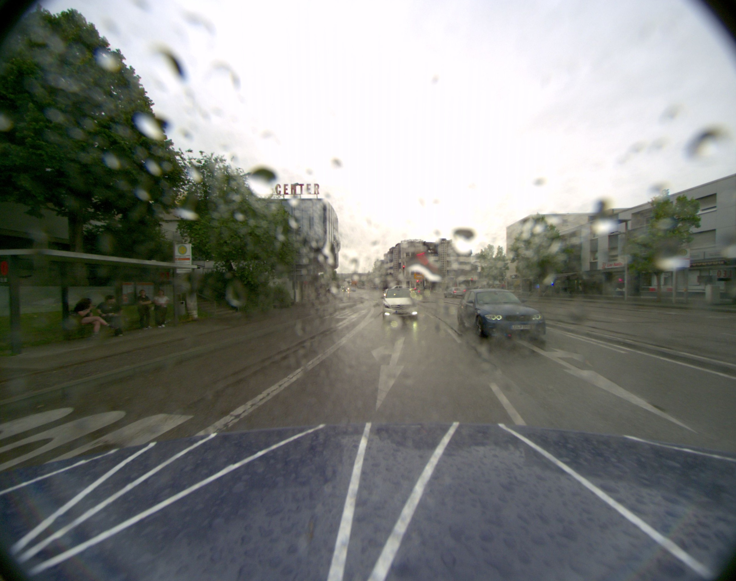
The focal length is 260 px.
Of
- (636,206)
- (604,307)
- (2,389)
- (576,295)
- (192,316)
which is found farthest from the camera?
(576,295)

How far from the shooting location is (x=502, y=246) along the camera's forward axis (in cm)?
4849

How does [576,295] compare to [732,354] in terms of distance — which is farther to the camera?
[576,295]

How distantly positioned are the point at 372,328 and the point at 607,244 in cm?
3375

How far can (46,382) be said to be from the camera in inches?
188

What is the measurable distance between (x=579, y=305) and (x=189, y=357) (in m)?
23.2

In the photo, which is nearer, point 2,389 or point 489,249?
point 2,389

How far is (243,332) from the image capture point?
9992mm

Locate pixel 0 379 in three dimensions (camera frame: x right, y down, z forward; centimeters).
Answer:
(-699, 163, 490)

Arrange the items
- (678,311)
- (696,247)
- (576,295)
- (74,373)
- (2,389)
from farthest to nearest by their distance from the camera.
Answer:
1. (576,295)
2. (696,247)
3. (678,311)
4. (74,373)
5. (2,389)

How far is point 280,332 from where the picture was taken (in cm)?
1038

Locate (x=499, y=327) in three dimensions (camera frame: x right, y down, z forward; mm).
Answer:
(3779, 990, 7509)

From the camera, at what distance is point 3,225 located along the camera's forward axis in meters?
13.8

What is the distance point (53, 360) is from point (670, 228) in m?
32.1

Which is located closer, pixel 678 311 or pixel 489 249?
pixel 678 311

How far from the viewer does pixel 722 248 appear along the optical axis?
19.4 m

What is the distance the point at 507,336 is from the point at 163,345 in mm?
10376

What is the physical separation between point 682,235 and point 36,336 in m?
35.7

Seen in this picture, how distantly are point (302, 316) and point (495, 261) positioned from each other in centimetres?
4281

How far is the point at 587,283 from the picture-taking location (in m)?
33.2

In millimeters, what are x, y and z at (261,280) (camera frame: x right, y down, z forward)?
(-7520, -864, 18093)

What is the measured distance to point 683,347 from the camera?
21.5 feet

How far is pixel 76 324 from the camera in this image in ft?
25.2
